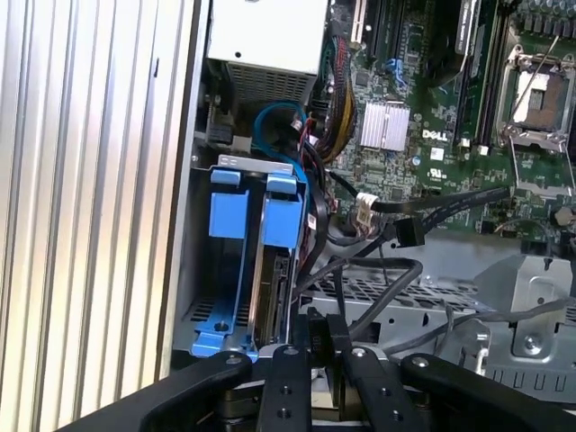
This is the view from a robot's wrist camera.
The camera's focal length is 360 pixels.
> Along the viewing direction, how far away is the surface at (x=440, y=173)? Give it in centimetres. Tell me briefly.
Maybe 35.5 centimetres.
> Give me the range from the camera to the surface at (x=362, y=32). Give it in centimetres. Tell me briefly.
Around 33.2 centimetres.
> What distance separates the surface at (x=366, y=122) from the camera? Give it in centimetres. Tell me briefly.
33.9 centimetres.
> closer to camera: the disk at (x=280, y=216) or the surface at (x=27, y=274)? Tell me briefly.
I'd say the disk at (x=280, y=216).
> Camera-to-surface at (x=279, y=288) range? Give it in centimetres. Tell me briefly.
It's about 20.8 centimetres away.
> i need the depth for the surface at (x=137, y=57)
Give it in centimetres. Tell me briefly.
I'd estimate 34.6 centimetres.
